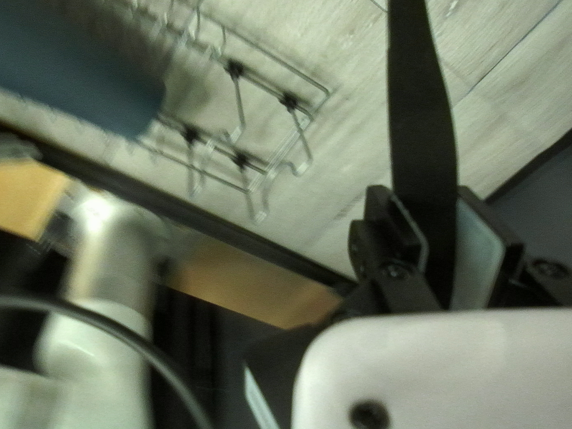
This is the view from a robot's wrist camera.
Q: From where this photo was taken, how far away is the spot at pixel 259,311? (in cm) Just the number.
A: 70.9
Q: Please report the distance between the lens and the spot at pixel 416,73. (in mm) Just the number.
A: 143
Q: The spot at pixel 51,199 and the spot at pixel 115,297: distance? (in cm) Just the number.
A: 15.4
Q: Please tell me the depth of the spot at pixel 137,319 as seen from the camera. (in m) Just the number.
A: 0.434
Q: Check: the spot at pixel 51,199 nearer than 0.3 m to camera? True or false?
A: False.
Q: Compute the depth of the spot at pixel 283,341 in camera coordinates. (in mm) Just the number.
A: 106
